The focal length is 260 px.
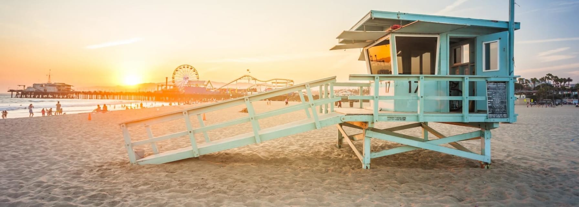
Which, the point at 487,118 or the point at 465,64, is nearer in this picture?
the point at 487,118

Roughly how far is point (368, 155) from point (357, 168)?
0.43m

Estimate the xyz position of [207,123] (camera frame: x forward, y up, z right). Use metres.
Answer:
(17.47, -1.34, -5.53)

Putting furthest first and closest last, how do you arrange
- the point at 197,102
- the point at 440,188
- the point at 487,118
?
the point at 197,102, the point at 487,118, the point at 440,188

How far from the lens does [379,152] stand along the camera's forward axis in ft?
18.6

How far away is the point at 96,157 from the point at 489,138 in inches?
375

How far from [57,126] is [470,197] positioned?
1743 cm

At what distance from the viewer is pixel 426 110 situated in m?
6.33

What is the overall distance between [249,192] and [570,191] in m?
5.55

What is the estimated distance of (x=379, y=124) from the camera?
53.2ft

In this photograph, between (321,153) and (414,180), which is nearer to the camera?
(414,180)

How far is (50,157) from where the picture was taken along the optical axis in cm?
656

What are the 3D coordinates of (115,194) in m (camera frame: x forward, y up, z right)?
(4.09, -1.43, -2.73)

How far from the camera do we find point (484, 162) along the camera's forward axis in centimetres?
591

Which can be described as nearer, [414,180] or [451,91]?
[414,180]

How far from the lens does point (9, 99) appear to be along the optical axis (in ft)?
224

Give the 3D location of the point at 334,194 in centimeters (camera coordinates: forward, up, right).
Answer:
(421, -148, 73)

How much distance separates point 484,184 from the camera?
15.7ft

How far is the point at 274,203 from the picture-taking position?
3.83 m

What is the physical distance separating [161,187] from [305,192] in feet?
8.05

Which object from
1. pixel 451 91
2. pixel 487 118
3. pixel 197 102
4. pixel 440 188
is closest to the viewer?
pixel 440 188

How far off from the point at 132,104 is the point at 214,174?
65957mm

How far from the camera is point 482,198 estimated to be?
4.14m
